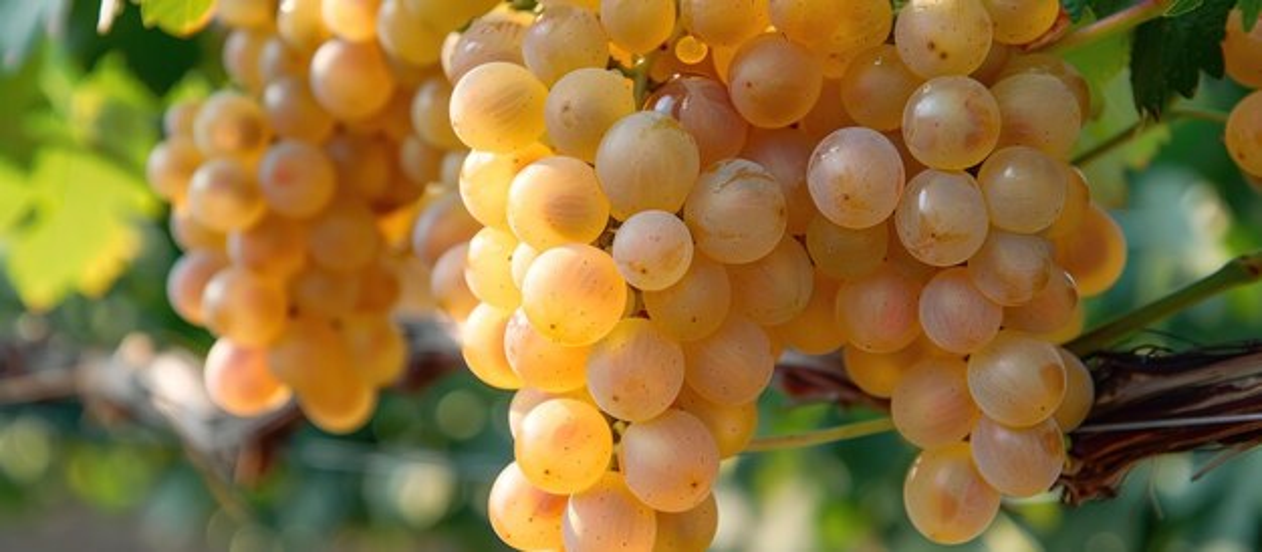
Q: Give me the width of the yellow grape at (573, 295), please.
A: Looks like 1.8 cm.
